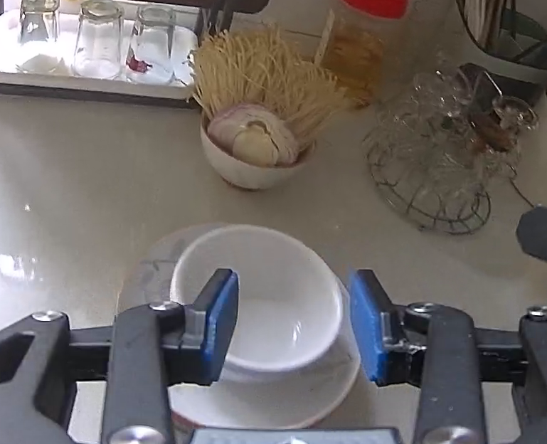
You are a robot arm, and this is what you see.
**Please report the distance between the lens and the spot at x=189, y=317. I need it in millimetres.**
Maybe 109 millimetres.

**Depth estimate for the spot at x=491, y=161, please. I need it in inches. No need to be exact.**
It's about 21 inches away.

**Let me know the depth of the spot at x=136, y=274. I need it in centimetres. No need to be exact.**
Somewhere near 39 centimetres.

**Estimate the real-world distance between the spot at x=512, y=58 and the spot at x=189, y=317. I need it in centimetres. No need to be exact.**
roughly 68 centimetres

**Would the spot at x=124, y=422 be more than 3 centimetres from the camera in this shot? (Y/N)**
Y

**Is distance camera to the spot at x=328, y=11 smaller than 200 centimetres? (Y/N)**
Y

